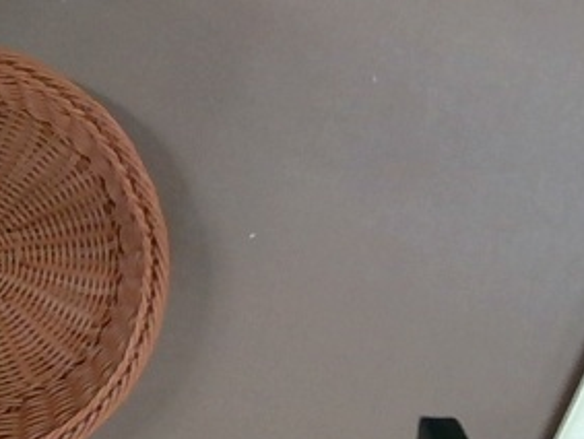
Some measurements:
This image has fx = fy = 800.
Q: Give me the range from the camera to pixel x=139, y=308. No need to be exact. Spell it out.
A: Five hundred twenty-six millimetres
Q: Give me the range from the camera to pixel x=205, y=308. No need to be exact. Spell it out.
A: Five hundred eighty-two millimetres
Q: Tell me the distance from the viewpoint to pixel x=184, y=384. No need to be exact. Spell it out.
A: Five hundred eighty-nine millimetres
Q: I want to know how far pixel x=261, y=275 is from the camera. No need to be exact. Spell it out.
A: Five hundred eighty-one millimetres
Q: From the camera, how far is pixel x=166, y=293? No need to be exact. Spell it out.
A: Five hundred twenty-four millimetres
Q: From where this photo was taken, how far away is pixel x=393, y=97? No need to be exact. Spell it out.
A: Five hundred seventy millimetres
Q: Give an estimate of the distance between pixel x=261, y=275 and pixel x=166, y=293. No need to be exact. Spell it out.
A: Eighty-three millimetres
